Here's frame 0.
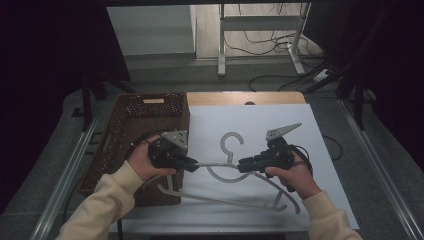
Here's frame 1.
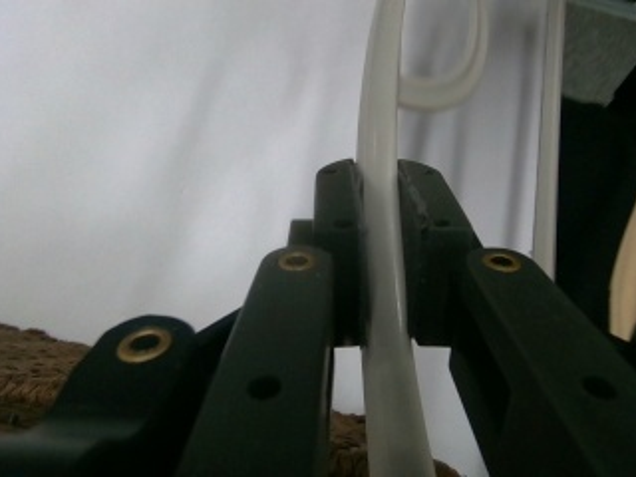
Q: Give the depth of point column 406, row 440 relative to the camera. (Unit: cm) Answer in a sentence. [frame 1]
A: It's 7.7 centimeters away.
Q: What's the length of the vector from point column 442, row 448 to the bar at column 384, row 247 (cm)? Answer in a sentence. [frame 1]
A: They're about 18.3 centimeters apart.
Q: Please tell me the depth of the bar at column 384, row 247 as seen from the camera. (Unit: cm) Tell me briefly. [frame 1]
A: Approximately 9.6 centimeters.
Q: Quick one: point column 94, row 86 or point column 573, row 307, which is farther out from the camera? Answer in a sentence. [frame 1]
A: Point column 94, row 86 lies farther out.
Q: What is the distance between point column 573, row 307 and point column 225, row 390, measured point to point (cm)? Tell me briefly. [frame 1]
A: Best guess: 5.4 centimeters.
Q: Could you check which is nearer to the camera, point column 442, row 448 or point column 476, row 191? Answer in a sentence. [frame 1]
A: Point column 442, row 448 is the nearer one.
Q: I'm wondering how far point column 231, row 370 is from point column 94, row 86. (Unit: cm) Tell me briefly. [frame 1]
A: Close to 28.4 centimeters.
